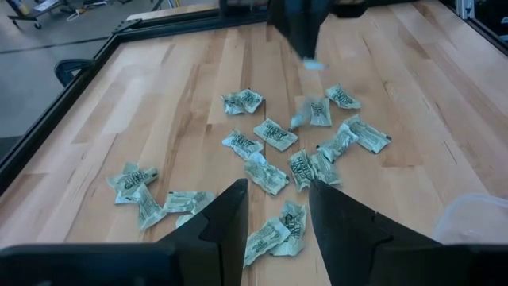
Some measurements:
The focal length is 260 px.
<question>Is the pale green packet seen at (125, 182) more or less of a hazard to an arm working on the left side of the view than to one on the right? Return JSON.</question>
<answer>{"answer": "more"}</answer>
<question>Which direction, right or left as seen in the image, should the green-white paper packet seen at (271, 235) be nudged to get it closer to the pale green packet seen at (125, 182)? Return JSON.</question>
<answer>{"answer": "left"}</answer>
